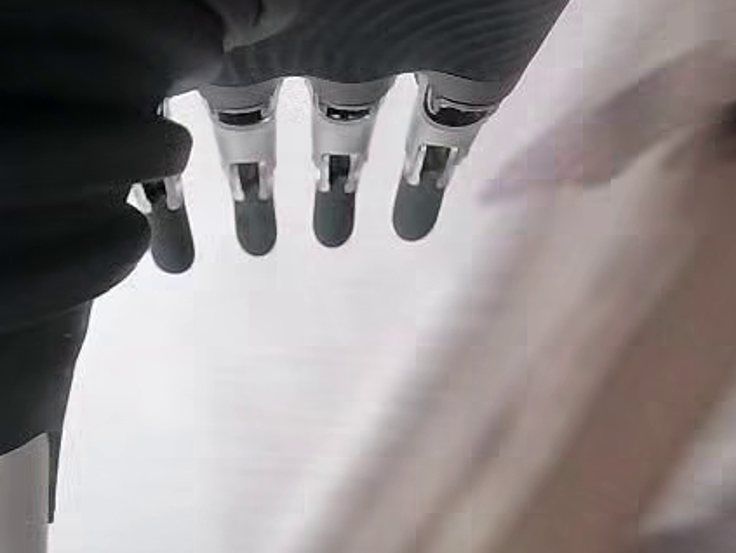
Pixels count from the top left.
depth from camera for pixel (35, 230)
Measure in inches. 2.0
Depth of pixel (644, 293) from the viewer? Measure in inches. 13.7
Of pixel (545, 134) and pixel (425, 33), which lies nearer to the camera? pixel (425, 33)
